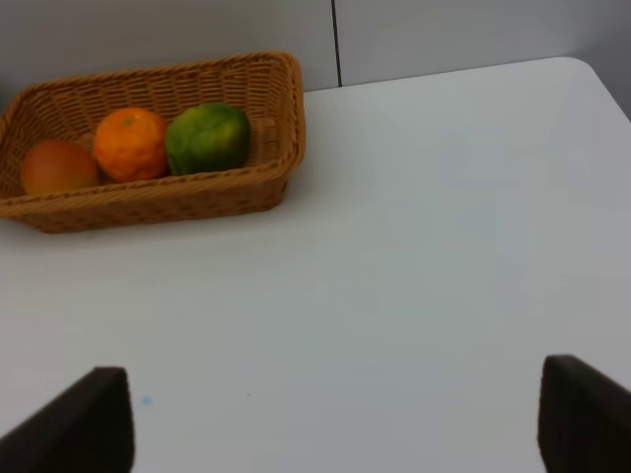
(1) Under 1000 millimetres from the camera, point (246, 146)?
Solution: yes
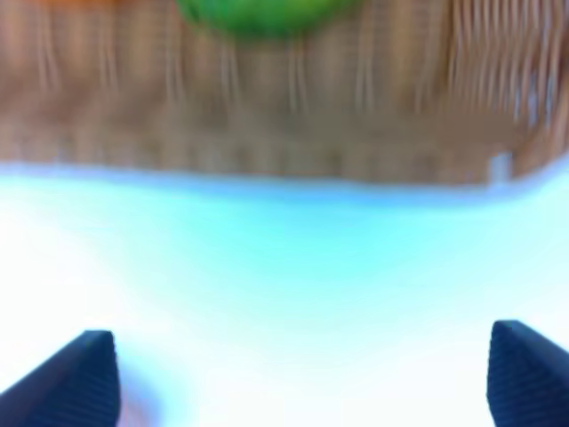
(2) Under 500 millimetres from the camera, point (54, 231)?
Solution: yes
